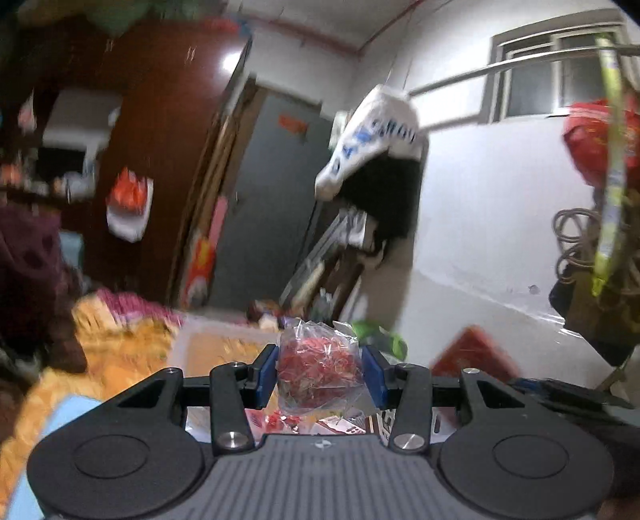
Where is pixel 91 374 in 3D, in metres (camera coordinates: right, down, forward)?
(-0.626, 0.248, 0.616)

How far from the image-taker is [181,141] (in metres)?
1.861

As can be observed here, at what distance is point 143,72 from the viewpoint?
156.3 centimetres

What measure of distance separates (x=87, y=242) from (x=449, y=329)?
2.462m

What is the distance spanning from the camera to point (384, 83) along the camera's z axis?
191.6 centimetres

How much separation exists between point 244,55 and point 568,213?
8.649 feet

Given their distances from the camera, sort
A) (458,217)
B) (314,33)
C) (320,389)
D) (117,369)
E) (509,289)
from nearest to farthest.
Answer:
1. (320,389)
2. (117,369)
3. (509,289)
4. (458,217)
5. (314,33)

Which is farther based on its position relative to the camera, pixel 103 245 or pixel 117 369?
pixel 103 245

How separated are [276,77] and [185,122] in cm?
115.3

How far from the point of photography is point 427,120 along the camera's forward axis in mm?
1329

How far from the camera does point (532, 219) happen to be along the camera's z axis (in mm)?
738

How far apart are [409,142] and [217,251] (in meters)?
1.825

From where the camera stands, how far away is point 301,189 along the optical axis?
2607mm

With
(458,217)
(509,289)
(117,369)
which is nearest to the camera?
(117,369)

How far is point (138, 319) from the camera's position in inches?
36.84

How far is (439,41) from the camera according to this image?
4.232 feet

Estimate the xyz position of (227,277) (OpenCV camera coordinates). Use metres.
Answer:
(-0.815, -0.065, 2.572)

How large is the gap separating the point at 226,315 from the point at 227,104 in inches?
75.15

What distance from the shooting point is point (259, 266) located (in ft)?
8.729

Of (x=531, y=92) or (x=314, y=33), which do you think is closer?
(x=531, y=92)

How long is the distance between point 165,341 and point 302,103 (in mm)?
2491

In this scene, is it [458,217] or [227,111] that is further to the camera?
[227,111]

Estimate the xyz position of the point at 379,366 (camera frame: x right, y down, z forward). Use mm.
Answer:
(26, 35, 124)
